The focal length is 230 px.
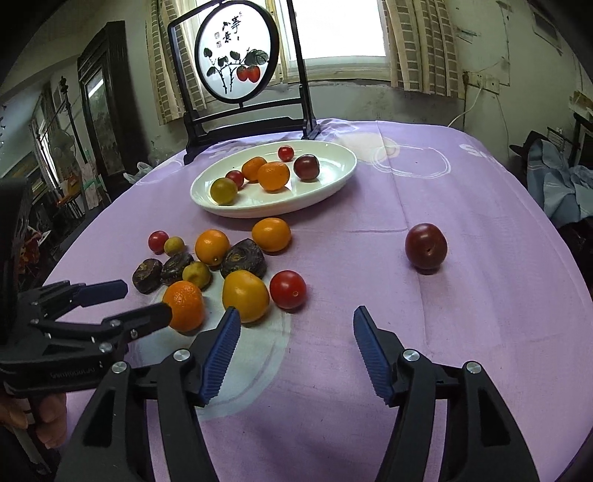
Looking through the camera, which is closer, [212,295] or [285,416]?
[285,416]

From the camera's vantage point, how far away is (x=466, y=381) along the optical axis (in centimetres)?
5.4

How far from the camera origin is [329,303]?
0.18 metres

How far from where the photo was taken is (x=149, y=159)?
1.34 m

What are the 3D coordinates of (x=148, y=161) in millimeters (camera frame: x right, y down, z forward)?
(-1110, -676, 1337)

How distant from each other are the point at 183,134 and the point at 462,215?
1.56 m

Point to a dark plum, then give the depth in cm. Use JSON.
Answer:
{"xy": [426, 246], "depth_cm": 17.0}

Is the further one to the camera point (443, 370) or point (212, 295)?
point (212, 295)

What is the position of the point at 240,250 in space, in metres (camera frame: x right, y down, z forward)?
(-0.053, -0.003, 0.209)

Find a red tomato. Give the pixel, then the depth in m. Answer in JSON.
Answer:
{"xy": [288, 288], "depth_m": 0.169}

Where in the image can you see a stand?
(237, 55)

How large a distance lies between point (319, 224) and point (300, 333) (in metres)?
0.13

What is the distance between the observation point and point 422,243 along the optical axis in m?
0.17

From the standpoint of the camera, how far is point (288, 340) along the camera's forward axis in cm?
16.1

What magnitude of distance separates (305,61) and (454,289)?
1194 millimetres

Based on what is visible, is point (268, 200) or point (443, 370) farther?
point (268, 200)

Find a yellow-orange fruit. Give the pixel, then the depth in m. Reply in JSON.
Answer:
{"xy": [245, 295], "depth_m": 0.161}

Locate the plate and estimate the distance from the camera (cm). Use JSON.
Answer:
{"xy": [259, 211], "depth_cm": 24.4}

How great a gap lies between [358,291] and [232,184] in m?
0.22

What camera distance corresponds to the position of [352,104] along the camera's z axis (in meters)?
0.92

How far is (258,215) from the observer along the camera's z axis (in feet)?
0.83

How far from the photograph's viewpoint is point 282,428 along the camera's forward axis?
11.2cm
